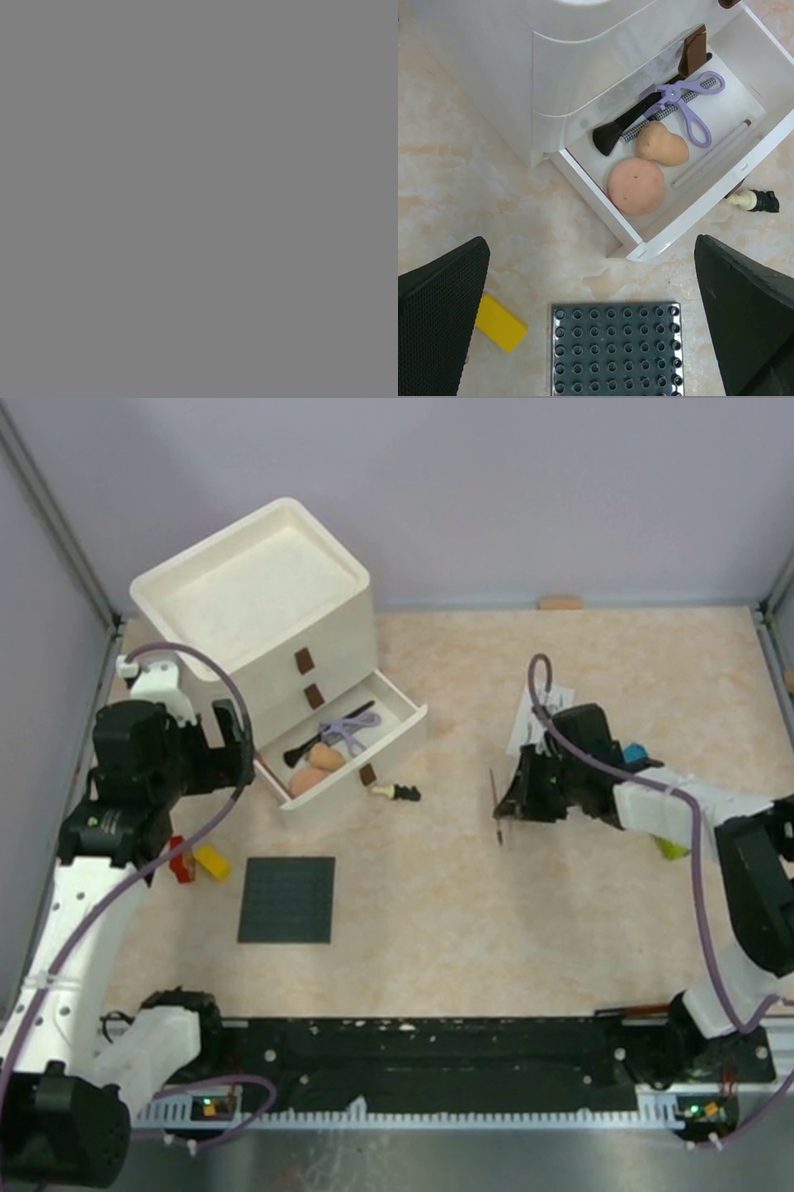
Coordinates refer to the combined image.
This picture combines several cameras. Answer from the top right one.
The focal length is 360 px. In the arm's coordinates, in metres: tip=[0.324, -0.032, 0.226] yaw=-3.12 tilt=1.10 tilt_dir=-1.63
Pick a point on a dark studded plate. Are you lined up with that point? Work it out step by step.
Dark studded plate: pixel (617, 350)
Spot straight below the gripper: (558, 265)
Error right in the image ≈ 0.058 m
Error up in the image ≈ -0.080 m
Image right, in the arm's axes = (cos(yaw), sin(yaw)) = (cos(-3.12), sin(-3.12)) = (-1.000, -0.022)
Image up, in the arm's axes = (-sin(yaw), cos(yaw)) = (0.022, -1.000)
Move = error right × image right + error up × image up = 0.058 × (-1.000, -0.022) + (-0.080) × (0.022, -1.000) = (-0.060, 0.079) m
New position = tip + move = (0.324, -0.032) + (-0.060, 0.079) = (0.264, 0.047) m
Length of the move = √((-0.060)² + 0.079²) = 0.099 m
Lined up (within 0.02 m)? 0.099 ≥ 0.02, so no
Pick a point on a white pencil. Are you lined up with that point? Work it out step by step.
White pencil: pixel (714, 152)
Spot straight below the gripper: (558, 265)
Error right in the image ≈ 0.166 m
Error up in the image ≈ 0.120 m
Image right, in the arm's axes = (cos(yaw), sin(yaw)) = (cos(-3.12), sin(-3.12)) = (-1.000, -0.022)
Image up, in the arm's axes = (-sin(yaw), cos(yaw)) = (0.022, -1.000)
Move = error right × image right + error up × image up = 0.166 × (-1.000, -0.022) + 0.120 × (0.022, -1.000) = (-0.163, -0.124) m
New position = tip + move = (0.324, -0.032) + (-0.163, -0.124) = (0.161, -0.156) m
Length of the move = √((-0.163)² + (-0.124)²) = 0.205 m
Lined up (within 0.02 m)? 0.205 ≥ 0.02, so no
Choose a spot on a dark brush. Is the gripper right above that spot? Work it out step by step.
Dark brush: pixel (632, 120)
Spot straight below the gripper: (558, 265)
Error right in the image ≈ 0.071 m
Error up in the image ≈ 0.144 m
Image right, in the arm's axes = (cos(yaw), sin(yaw)) = (cos(-3.12), sin(-3.12)) = (-1.000, -0.022)
Image up, in the arm's axes = (-sin(yaw), cos(yaw)) = (0.022, -1.000)
Move = error right × image right + error up × image up = 0.071 × (-1.000, -0.022) + 0.144 × (0.022, -1.000) = (-0.068, -0.146) m
New position = tip + move = (0.324, -0.032) + (-0.068, -0.146) = (0.256, -0.178) m
Length of the move = √((-0.068)² + (-0.146)²) = 0.161 m
Lined up (within 0.02 m)? 0.161 ≥ 0.02, so no
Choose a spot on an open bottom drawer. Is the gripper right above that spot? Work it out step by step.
Open bottom drawer: pixel (673, 227)
Spot straight below the gripper: (558, 265)
Error right in the image ≈ 0.089 m
Error up in the image ≈ 0.028 m
Image right, in the arm's axes = (cos(yaw), sin(yaw)) = (cos(-3.12), sin(-3.12)) = (-1.000, -0.022)
Image up, in the arm's axes = (-sin(yaw), cos(yaw)) = (0.022, -1.000)
Move = error right × image right + error up × image up = 0.089 × (-1.000, -0.022) + 0.028 × (0.022, -1.000) = (-0.088, -0.030) m
New position = tip + move = (0.324, -0.032) + (-0.088, -0.030) = (0.236, -0.062) m
Length of the move = √((-0.088)² + (-0.030)²) = 0.093 m
Lined up (within 0.02 m)? 0.093 ≥ 0.02, so no
